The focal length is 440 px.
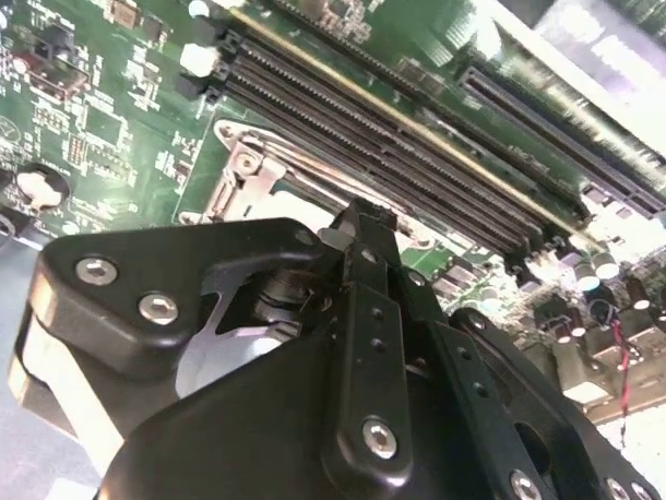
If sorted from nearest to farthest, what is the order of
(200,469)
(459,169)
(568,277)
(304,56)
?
(200,469) → (304,56) → (459,169) → (568,277)

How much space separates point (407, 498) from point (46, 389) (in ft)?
0.212

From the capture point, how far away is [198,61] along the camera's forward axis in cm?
13.2

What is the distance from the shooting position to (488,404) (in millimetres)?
79

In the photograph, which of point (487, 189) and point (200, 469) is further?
point (487, 189)

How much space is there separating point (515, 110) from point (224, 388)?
12.1 cm

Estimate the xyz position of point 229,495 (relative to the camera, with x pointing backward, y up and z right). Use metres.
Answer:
(-0.053, -0.030, -0.013)

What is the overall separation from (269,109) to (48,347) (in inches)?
4.35

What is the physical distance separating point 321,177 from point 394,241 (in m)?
0.049

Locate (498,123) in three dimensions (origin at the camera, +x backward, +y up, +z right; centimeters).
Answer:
(-14.8, 4.3, 5.7)

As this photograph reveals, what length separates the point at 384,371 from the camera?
0.076 metres

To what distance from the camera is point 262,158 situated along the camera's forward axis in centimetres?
16.7

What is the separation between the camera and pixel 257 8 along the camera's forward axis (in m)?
0.132

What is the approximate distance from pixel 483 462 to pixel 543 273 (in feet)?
0.394

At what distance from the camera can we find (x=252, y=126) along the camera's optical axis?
0.164m

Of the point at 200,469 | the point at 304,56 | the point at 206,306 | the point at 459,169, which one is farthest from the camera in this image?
the point at 459,169

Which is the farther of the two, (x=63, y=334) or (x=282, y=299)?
(x=282, y=299)

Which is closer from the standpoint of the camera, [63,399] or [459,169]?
[63,399]

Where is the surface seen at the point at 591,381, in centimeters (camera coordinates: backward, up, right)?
(-19.7, -6.0, 11.9)

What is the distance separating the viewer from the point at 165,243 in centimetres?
8.3

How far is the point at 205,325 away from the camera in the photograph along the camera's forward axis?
0.092 m

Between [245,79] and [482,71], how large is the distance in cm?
7.9

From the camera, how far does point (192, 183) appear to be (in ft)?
0.622
